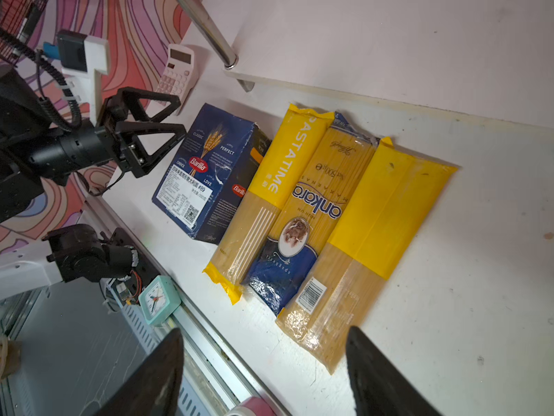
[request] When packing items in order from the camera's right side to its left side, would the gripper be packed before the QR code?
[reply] yes
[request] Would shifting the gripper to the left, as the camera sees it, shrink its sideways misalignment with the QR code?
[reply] yes
